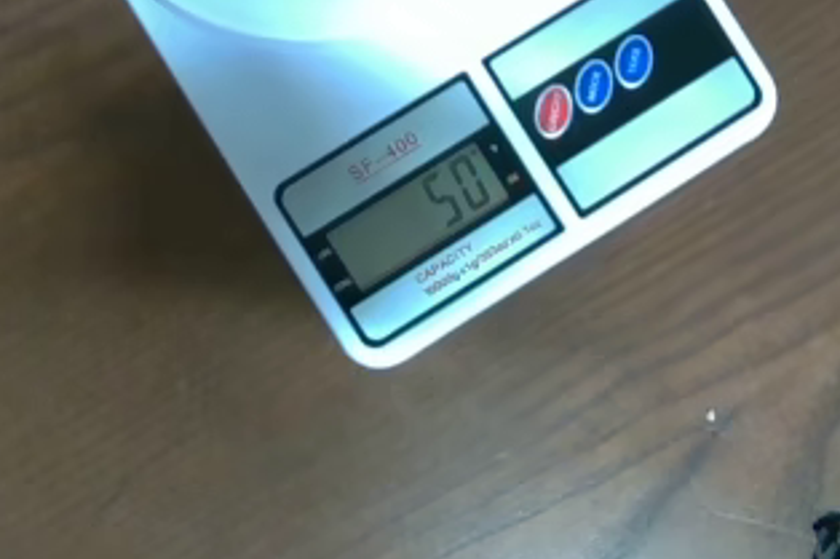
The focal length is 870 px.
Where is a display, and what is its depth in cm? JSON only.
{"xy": [453, 191], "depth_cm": 25.5}
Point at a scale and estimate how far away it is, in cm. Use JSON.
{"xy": [464, 84], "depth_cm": 25.6}
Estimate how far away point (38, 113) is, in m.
0.281
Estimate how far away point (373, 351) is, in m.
0.252
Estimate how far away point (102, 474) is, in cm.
26.3
